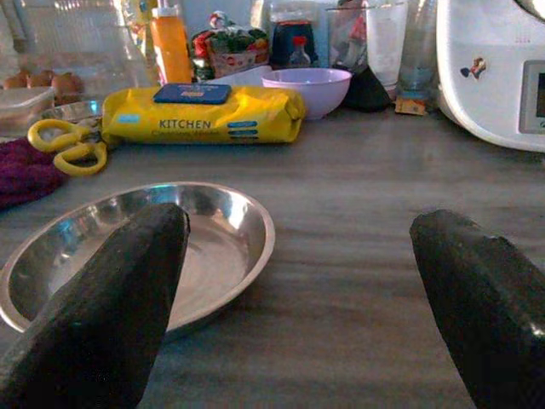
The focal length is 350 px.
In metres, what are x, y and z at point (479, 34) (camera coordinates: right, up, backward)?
(0.227, 0.184, -0.380)

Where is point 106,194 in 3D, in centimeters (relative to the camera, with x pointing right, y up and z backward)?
(-16.0, 0.5, -32.6)

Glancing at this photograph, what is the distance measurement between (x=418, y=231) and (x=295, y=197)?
0.216 meters

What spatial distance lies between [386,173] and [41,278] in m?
0.300

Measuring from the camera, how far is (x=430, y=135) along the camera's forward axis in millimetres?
447

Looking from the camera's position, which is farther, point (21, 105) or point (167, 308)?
point (21, 105)

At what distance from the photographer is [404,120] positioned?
501mm

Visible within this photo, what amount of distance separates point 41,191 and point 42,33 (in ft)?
2.003

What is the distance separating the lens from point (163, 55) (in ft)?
1.721

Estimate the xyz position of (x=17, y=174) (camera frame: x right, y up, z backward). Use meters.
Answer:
(-0.232, 0.023, -0.308)

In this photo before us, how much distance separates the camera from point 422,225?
9.4 centimetres

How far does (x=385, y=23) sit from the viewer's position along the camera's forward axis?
0.539 meters

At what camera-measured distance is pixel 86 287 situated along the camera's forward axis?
0.199 feet

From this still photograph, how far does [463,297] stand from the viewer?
0.072m

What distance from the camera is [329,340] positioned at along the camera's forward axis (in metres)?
0.175

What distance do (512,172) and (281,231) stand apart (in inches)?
9.79

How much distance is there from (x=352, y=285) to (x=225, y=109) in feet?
0.876

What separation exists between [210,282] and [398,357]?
0.350ft

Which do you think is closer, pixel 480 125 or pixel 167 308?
pixel 167 308

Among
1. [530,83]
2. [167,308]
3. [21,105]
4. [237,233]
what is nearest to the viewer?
[167,308]

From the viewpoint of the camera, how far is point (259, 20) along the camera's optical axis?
616 millimetres

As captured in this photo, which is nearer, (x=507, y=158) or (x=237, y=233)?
(x=237, y=233)

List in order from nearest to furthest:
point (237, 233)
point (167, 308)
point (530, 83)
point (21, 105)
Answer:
point (167, 308), point (237, 233), point (530, 83), point (21, 105)
